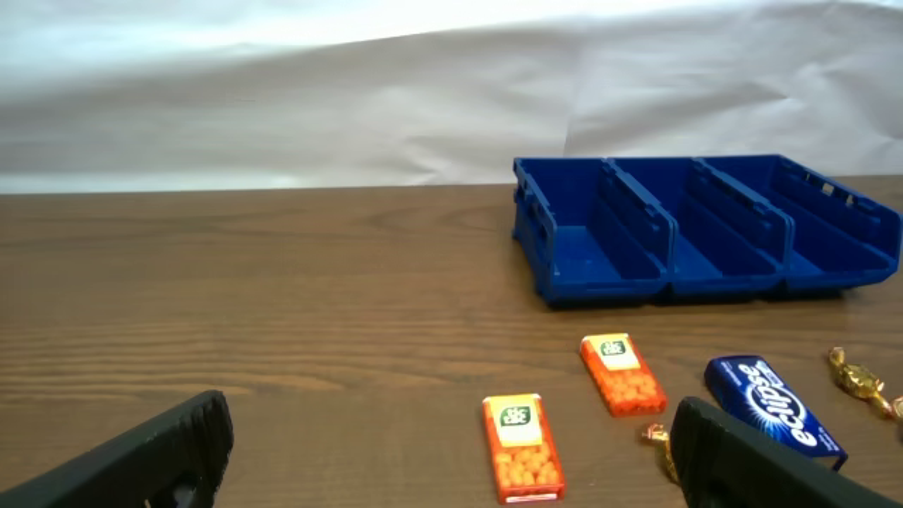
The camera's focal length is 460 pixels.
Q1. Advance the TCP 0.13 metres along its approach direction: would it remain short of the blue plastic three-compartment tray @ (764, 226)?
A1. yes

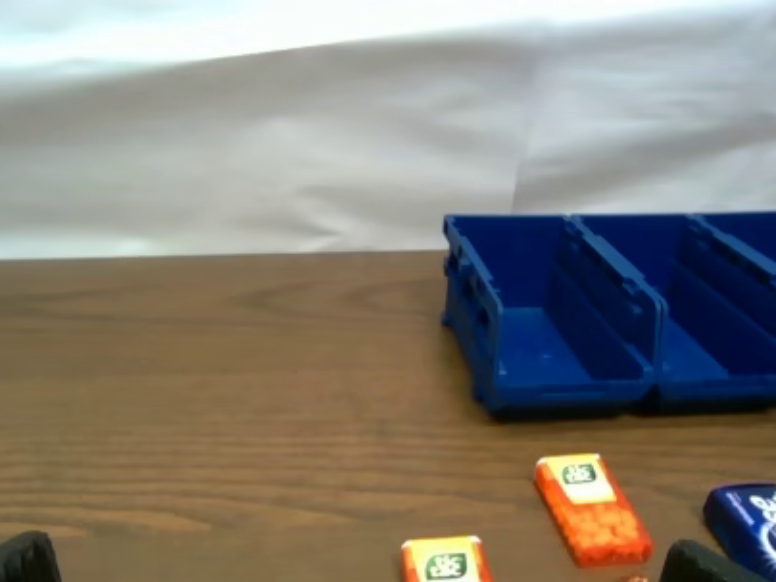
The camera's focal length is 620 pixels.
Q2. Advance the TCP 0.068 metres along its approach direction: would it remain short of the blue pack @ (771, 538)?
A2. yes

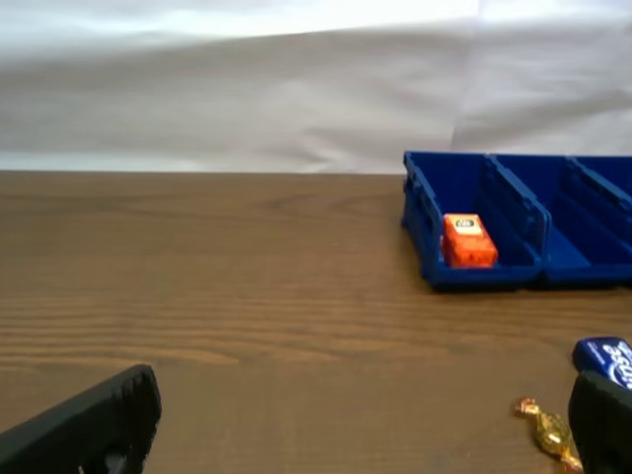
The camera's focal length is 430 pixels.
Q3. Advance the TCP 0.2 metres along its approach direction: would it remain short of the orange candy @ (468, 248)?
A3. yes

